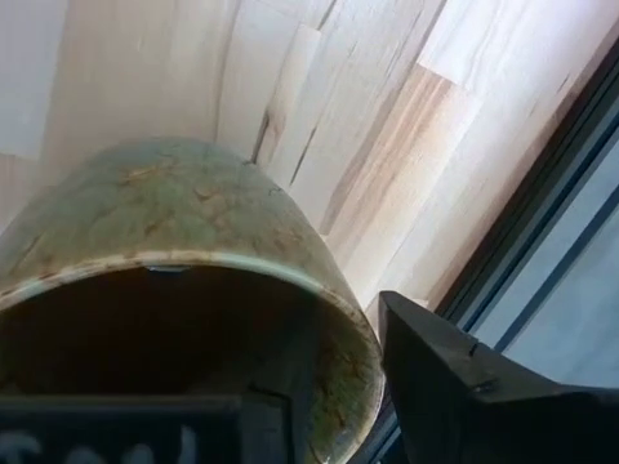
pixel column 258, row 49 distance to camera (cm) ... 16
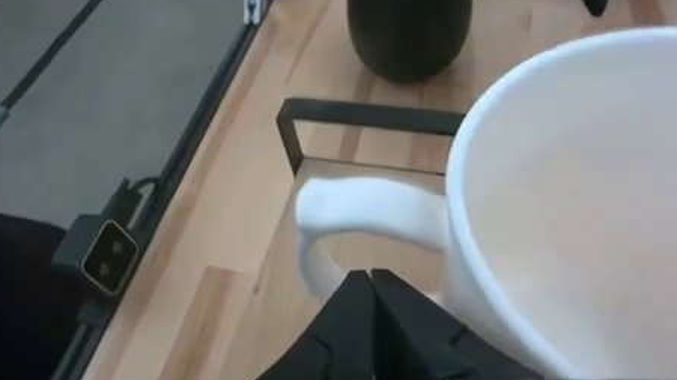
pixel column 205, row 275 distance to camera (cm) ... 35
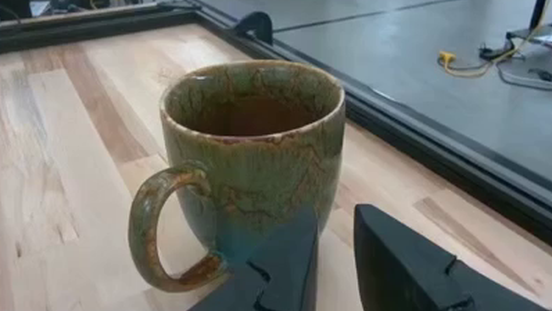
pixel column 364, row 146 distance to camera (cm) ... 42
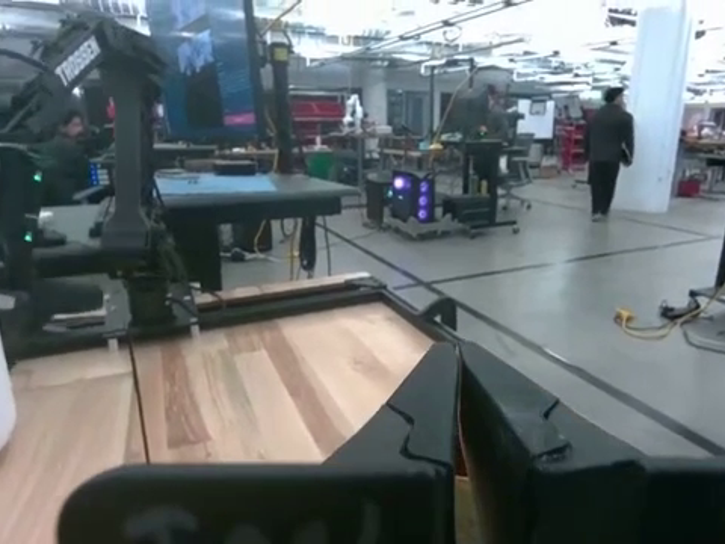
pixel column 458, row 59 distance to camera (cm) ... 583
